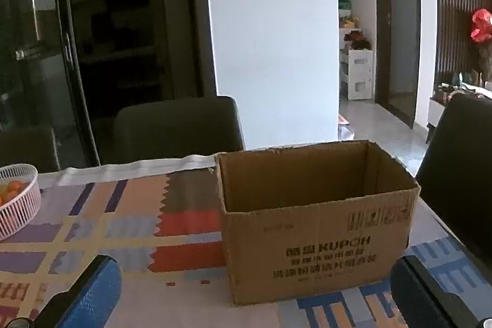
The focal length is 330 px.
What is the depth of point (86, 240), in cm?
53.2
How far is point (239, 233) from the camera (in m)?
0.34
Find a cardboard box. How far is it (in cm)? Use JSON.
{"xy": [311, 219], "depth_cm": 34.3}
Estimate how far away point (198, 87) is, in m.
1.58
